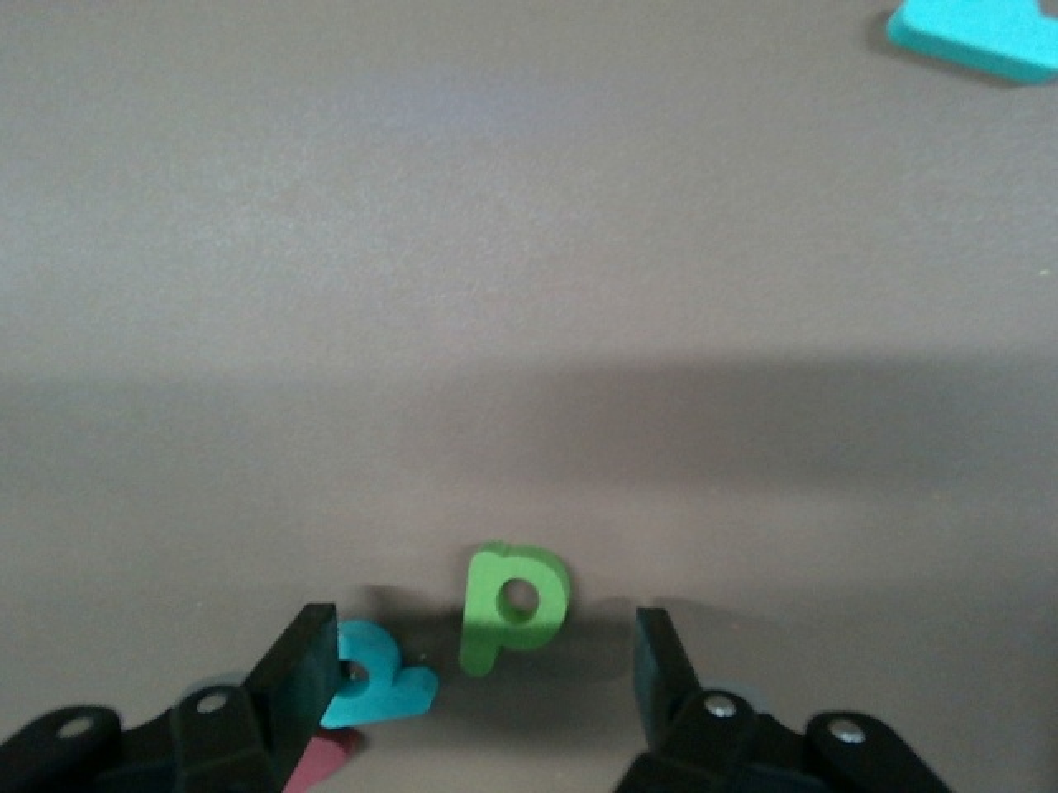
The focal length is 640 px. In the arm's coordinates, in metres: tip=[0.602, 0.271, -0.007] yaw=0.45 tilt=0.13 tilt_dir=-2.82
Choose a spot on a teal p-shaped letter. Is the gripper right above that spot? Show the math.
Teal p-shaped letter: at (377, 678)
Spot straight below the gripper: (490, 631)
Gap right in the picture ≈ -0.027 m
Gap up in the picture ≈ -0.010 m
Picture right, in the arm's axes = (cos(yaw), sin(yaw)) = (cos(0.45), sin(0.45)) = (0.900, 0.435)
Picture up, in the arm's axes = (-sin(yaw), cos(yaw)) = (-0.435, 0.900)
Move = gap right × picture right + gap up × picture up = -0.027 × (0.900, 0.435) + (-0.010) × (-0.435, 0.900) = (-0.020, -0.021) m
Target = tip + move = (0.602, 0.271) + (-0.020, -0.021) = (0.582, 0.250) m
Length of the move = √((-0.020)² + (-0.021)²) = 0.029 m
Lined up (within 0.02 m)? 0.029 ≥ 0.02, so no
